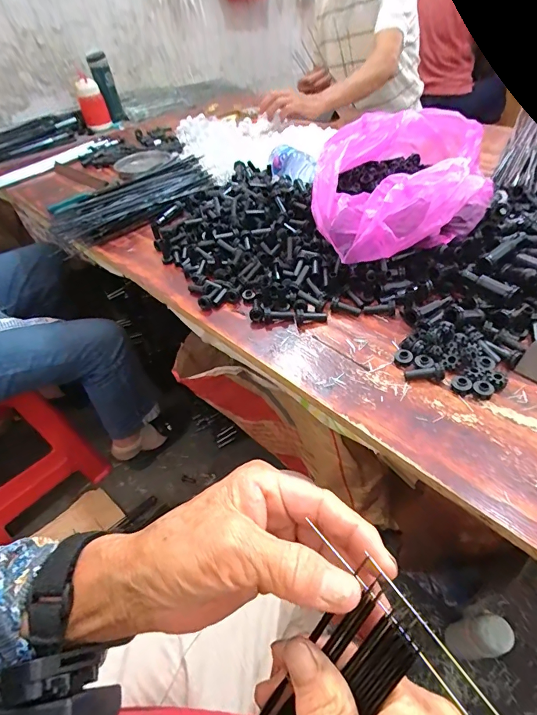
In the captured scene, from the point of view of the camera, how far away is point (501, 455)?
1.149 feet

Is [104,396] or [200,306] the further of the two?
[104,396]

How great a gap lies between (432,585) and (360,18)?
1.503m

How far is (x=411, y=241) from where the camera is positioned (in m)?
0.482

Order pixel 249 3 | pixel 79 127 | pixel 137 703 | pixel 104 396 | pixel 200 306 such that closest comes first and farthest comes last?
pixel 137 703 → pixel 200 306 → pixel 104 396 → pixel 79 127 → pixel 249 3

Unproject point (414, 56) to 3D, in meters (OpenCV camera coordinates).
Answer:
(0.454, -0.937, 1.245)

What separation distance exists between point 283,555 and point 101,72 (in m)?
1.599

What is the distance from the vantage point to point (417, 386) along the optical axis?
1.352ft

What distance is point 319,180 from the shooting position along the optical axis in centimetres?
52.0

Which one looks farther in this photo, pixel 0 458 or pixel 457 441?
pixel 0 458

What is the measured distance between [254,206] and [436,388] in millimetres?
394

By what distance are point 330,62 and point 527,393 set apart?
1.405 metres

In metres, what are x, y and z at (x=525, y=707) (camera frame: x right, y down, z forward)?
(0.483, 0.658, 0.753)

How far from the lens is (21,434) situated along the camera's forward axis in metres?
1.371

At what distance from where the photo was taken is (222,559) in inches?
7.10

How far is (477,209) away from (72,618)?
57.8cm

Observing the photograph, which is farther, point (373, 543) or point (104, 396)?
point (104, 396)

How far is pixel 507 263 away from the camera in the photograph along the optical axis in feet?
1.608

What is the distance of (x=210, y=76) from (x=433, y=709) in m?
2.015

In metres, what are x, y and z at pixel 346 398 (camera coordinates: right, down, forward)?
(0.080, 0.043, 0.415)

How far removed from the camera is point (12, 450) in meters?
1.398

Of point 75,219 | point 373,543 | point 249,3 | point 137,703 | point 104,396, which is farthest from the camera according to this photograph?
point 249,3

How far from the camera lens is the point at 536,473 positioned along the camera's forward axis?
0.335 m
